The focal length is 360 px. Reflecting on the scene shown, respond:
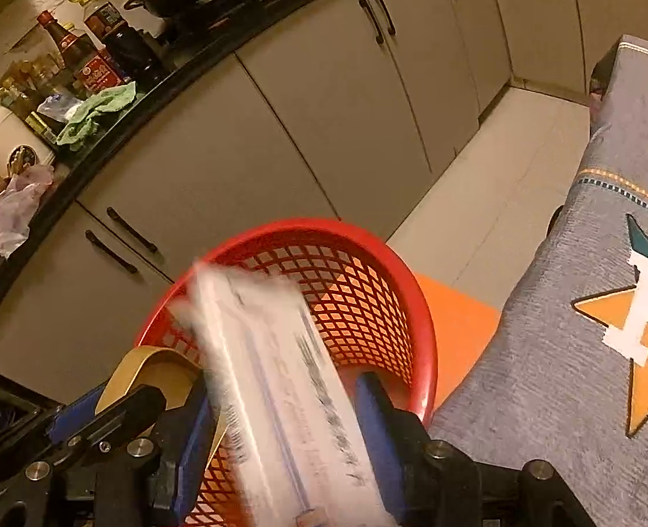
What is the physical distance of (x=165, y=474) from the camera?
0.207 feet

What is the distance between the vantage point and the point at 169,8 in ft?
2.254

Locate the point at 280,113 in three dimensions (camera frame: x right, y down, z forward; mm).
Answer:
(-84, -313, 694)

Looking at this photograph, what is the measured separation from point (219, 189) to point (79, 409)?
0.580m

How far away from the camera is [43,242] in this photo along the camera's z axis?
47.1 cm

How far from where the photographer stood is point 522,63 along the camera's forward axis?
1.192m

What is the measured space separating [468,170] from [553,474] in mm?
1271

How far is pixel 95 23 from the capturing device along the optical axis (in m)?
0.523

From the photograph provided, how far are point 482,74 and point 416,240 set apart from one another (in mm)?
730

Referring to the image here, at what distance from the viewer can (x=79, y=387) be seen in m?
0.612

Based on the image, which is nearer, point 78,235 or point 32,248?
point 32,248

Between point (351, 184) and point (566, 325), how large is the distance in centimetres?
82.1

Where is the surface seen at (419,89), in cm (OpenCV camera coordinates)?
(29.3, -51.3, 94.3)

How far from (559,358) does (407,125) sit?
0.967m

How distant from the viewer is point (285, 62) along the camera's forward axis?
647 millimetres

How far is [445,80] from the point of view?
1.011 m

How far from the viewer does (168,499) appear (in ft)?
0.186

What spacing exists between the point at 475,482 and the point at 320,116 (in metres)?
0.797

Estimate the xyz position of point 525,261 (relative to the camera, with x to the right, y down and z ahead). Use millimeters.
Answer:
(586, -14, 918)

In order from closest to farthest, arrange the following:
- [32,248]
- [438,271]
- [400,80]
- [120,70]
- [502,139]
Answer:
[32,248] → [120,70] → [400,80] → [438,271] → [502,139]

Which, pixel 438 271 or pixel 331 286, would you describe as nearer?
pixel 331 286

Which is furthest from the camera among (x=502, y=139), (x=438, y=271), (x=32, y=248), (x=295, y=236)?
(x=502, y=139)

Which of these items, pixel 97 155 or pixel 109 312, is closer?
pixel 97 155
